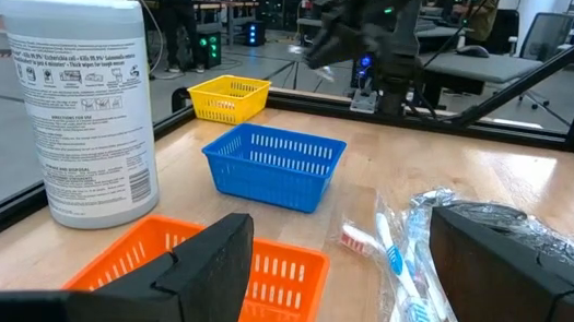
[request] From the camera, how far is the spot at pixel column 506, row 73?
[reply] 101.2 centimeters.
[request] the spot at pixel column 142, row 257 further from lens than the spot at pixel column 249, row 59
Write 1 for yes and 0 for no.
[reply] 0
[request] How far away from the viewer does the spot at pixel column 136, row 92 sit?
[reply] 33.7 centimeters.
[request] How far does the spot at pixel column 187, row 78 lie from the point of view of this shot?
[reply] 332.7 centimeters.
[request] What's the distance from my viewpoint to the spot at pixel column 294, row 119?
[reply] 72.7 centimeters.
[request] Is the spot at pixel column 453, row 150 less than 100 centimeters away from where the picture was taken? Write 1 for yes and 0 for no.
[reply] 1
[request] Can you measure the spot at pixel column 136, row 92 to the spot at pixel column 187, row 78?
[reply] 316.9 centimeters.
